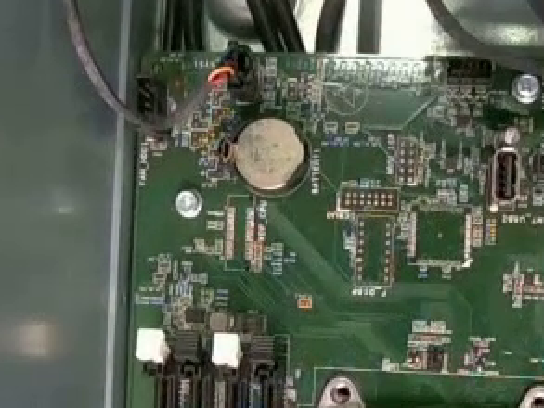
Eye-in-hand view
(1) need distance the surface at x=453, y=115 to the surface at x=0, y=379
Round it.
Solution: 5 inches
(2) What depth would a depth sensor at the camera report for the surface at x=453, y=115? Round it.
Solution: 8 inches
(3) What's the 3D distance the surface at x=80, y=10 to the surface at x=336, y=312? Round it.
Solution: 4 inches
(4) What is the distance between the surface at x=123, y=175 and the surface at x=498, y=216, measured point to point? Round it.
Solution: 4 inches
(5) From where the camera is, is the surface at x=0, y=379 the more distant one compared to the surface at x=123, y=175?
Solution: no
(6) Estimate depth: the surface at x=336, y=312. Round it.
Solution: 8 inches
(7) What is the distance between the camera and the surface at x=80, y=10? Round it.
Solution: 8 inches
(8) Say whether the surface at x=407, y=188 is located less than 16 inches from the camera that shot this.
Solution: yes
